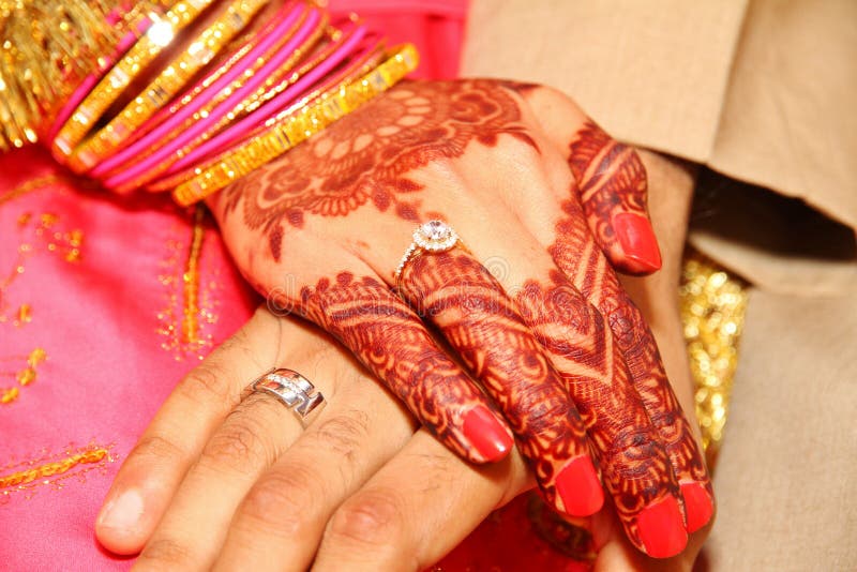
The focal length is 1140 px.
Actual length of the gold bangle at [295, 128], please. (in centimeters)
Maybe 6.7 cm.
